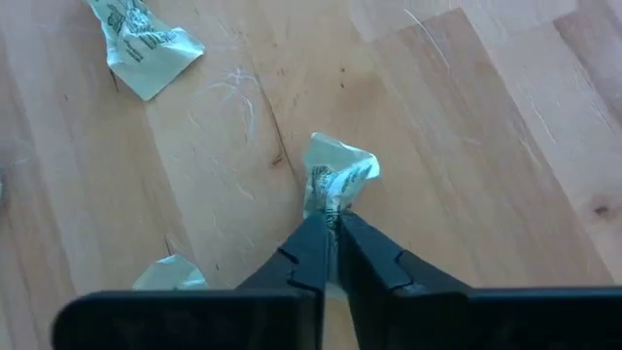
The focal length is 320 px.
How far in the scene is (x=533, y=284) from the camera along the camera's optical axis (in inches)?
4.30

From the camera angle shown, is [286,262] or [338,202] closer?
[286,262]

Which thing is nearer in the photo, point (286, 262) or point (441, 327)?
point (441, 327)

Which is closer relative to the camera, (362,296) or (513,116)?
(362,296)

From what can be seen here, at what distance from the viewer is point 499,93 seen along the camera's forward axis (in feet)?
0.40

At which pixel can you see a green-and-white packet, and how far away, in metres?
[338, 175], 0.109 metres

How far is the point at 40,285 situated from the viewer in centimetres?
11.2

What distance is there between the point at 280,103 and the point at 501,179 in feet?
0.28

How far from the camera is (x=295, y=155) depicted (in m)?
0.12

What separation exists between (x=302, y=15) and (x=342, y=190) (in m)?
0.07

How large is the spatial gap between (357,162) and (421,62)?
0.05m

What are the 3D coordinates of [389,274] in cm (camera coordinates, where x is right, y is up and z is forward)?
(1.6, -2.0, 6.3)

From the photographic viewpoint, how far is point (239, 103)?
12.2 centimetres

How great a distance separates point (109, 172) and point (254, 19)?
81 millimetres

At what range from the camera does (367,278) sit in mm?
71

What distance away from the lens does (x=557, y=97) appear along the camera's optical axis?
120mm

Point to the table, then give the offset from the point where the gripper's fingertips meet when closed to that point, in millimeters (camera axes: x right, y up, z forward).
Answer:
[466,116], offset (49, 40, 10)

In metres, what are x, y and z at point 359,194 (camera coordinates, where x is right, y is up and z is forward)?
(0.018, -0.008, 0.115)

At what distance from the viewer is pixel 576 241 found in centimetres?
11.1
